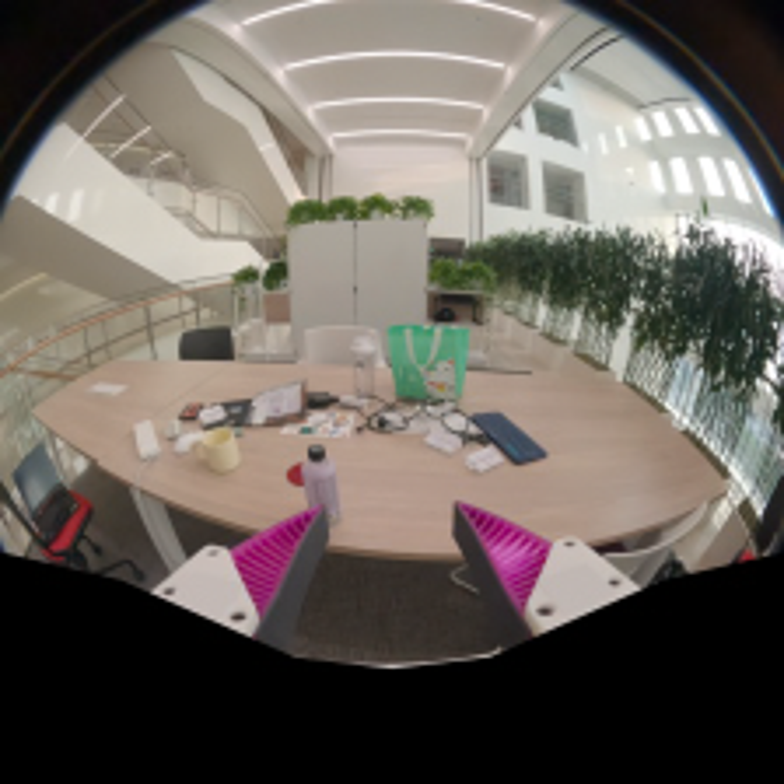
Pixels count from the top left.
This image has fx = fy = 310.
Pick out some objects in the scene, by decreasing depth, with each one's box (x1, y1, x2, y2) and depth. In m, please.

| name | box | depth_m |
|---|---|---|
| green potted plant | [508, 231, 550, 326] | 3.918 |
| green potted plant | [262, 259, 287, 290] | 3.292 |
| green potted plant | [430, 259, 497, 294] | 3.241 |
| green potted plant | [231, 266, 259, 322] | 3.222 |
| white cabinet | [287, 220, 427, 357] | 3.188 |
| green potted plant | [326, 196, 360, 220] | 2.969 |
| green potted plant | [357, 192, 399, 220] | 2.961 |
| green potted plant | [399, 196, 434, 220] | 2.945 |
| green potted plant | [287, 200, 326, 228] | 2.929 |
| green tote bag | [388, 326, 469, 399] | 1.061 |
| white bottle | [350, 336, 378, 399] | 1.042 |
| black cable | [357, 396, 441, 434] | 0.956 |
| dark blue keyboard | [472, 413, 546, 466] | 0.878 |
| red coaster | [287, 462, 304, 486] | 0.696 |
| yellow mug | [196, 427, 242, 472] | 0.654 |
| white bottle | [301, 444, 340, 525] | 0.514 |

